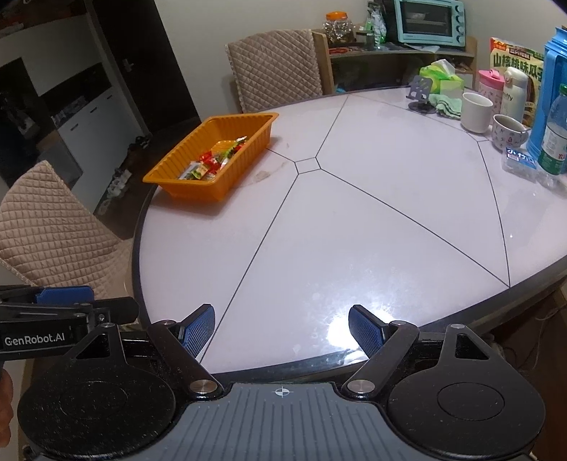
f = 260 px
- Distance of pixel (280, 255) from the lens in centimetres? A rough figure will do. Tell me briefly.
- That's 39cm.
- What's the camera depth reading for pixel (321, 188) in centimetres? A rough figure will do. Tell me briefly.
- I'd estimate 48cm.
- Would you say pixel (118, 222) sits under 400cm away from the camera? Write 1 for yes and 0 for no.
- 1
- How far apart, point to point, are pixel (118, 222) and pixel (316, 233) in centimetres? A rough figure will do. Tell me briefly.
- Looks like 203cm.
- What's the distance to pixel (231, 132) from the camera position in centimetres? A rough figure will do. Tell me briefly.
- Roughly 66cm.
